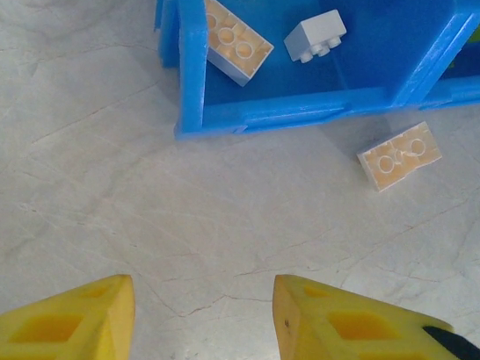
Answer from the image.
Any idea how wide the tan brick seen at <399, 155> is? Tell me briefly.
The tan brick seen at <399, 155> is roughly 3.1 cm across.
Could you tell me how far apart the tan brick seen at <399, 155> and the tabletop seen at <56, 171> really are? Use a full sentence.
The real-world distance between the tan brick seen at <399, 155> and the tabletop seen at <56, 171> is approximately 25.5 cm.
